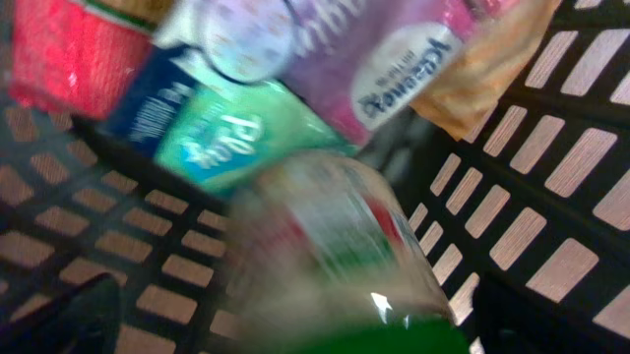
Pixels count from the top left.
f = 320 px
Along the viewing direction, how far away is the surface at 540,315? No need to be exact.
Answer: 7 cm
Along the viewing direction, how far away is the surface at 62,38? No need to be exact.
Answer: 14 cm
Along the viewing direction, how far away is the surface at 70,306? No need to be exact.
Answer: 7 cm
